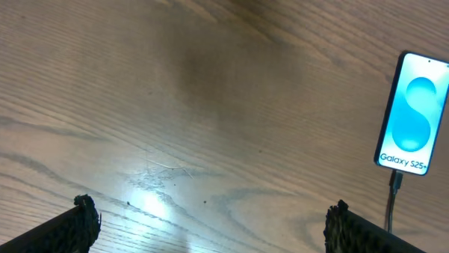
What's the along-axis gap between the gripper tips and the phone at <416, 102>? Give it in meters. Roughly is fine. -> 0.24 m forward.
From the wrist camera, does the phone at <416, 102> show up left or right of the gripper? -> right
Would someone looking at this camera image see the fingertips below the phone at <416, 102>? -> Yes.
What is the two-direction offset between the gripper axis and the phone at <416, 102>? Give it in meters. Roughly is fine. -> 0.28 m right, 0.03 m down.
